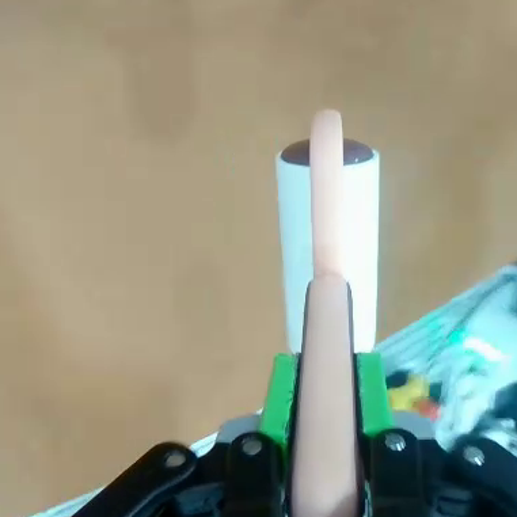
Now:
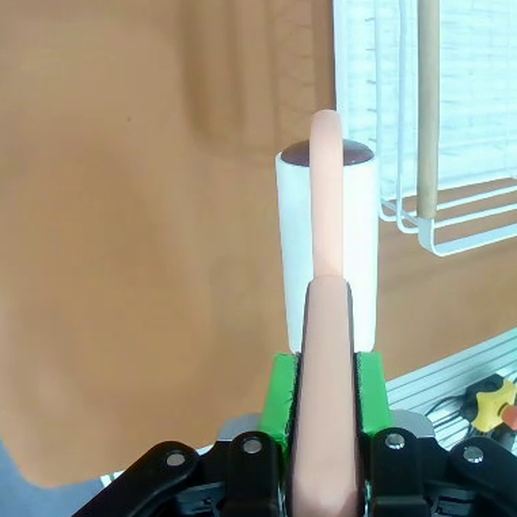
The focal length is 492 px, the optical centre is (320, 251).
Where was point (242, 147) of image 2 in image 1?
[73, 170]
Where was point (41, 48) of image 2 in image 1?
out of view
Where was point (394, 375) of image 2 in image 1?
hidden
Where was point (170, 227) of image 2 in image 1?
[7, 269]
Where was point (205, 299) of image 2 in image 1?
[59, 342]
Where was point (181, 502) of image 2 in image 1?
on the gripper
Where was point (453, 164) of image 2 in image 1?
hidden
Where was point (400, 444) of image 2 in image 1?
on the gripper
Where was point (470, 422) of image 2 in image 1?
hidden
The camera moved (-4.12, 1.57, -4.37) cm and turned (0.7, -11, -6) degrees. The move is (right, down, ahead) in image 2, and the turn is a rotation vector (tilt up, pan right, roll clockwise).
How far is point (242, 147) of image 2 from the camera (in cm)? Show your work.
Same point in image 1: (73, 170)
Lens distortion: too large to triangulate
Depth by eye ≈ 38.6 cm
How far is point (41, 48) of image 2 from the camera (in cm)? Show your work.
Same point in image 1: out of view, so can't triangulate
Depth by eye ≈ 28.7 cm
